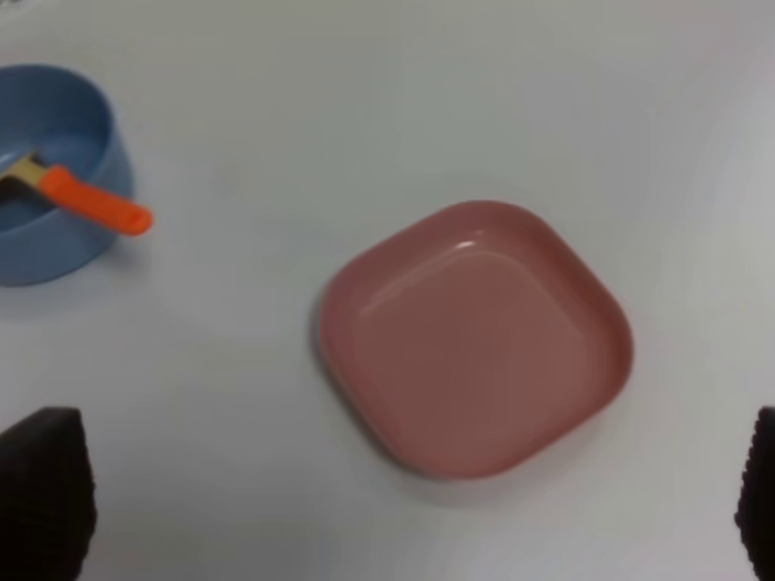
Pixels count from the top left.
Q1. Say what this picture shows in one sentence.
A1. A pink, rounded-square dish sits on a pale surface near a blue bowl holding something with an orange handle, with black gripper fingers at the lower left and right edges.

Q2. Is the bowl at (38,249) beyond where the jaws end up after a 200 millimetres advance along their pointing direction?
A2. Yes.

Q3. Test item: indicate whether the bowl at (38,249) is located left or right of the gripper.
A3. left

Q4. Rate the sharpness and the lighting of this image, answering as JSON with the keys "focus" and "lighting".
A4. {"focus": "slightly blurry", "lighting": "fairly even, with soft shadows"}

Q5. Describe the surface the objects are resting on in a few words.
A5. A plain, whitish-grey surface

